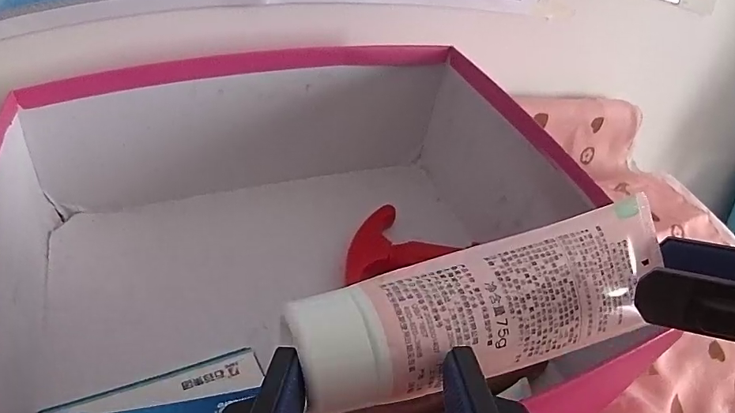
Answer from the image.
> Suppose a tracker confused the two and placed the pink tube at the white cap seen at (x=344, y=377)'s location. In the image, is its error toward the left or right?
left
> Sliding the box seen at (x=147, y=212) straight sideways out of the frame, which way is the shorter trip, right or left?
left
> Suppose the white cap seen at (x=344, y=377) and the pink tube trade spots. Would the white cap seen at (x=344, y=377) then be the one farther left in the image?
no
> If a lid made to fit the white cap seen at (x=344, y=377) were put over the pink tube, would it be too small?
yes
